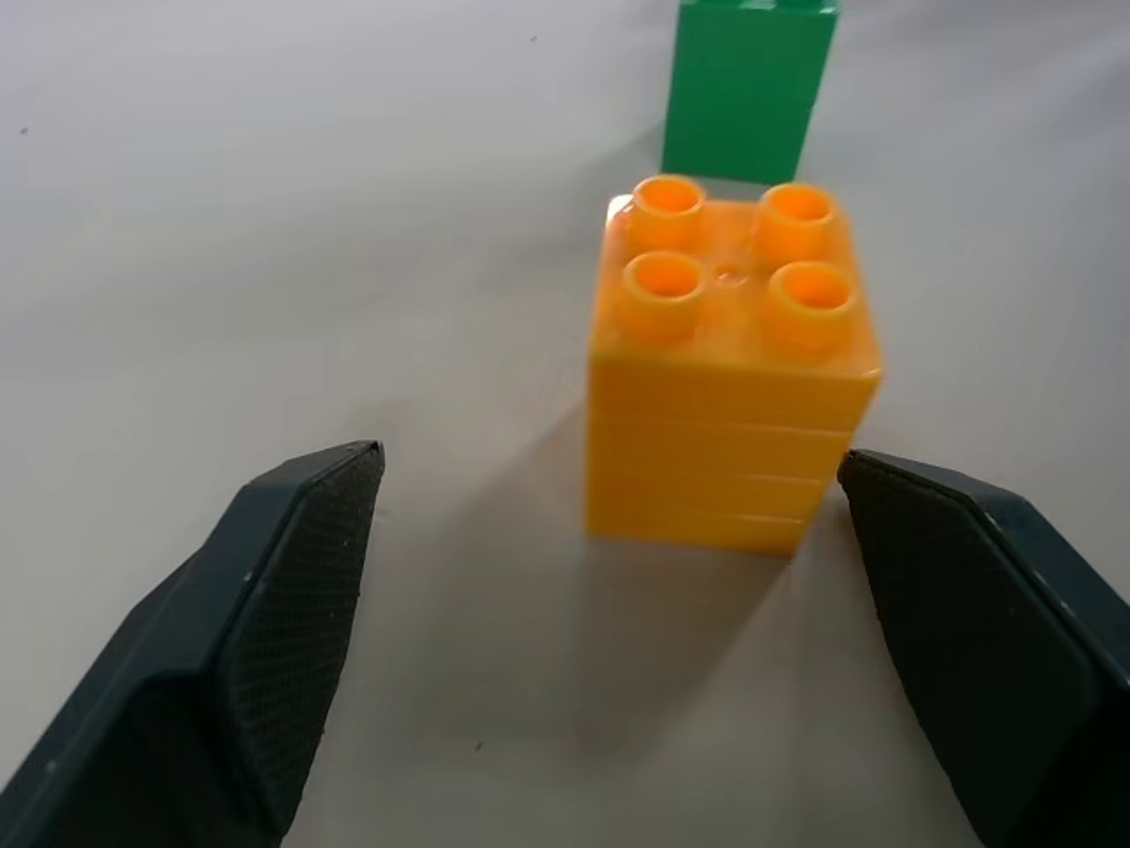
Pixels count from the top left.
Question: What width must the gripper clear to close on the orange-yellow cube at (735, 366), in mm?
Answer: about 31 mm

